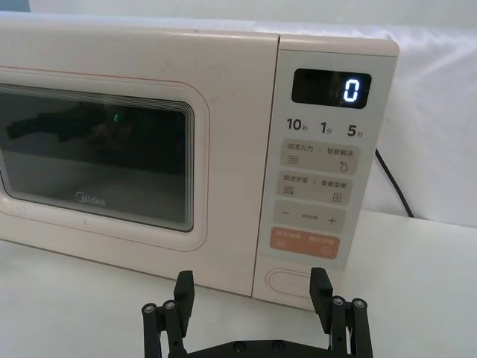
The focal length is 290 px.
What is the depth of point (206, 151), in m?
0.251
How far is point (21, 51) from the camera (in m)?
0.251
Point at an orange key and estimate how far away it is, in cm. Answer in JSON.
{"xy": [304, 244], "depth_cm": 26.2}
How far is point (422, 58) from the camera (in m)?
0.412
